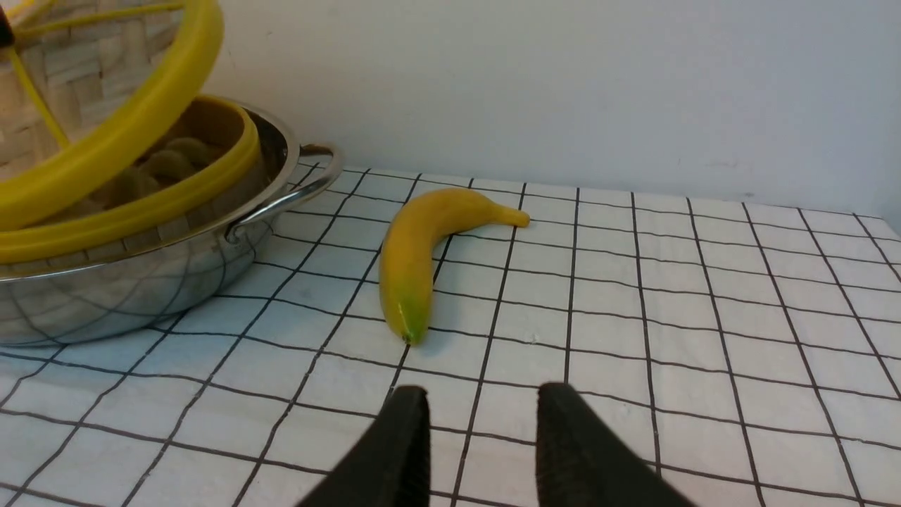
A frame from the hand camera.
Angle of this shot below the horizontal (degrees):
32°
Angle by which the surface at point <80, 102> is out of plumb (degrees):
34°
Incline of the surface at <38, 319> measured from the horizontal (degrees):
70°
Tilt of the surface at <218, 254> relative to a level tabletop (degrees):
68°
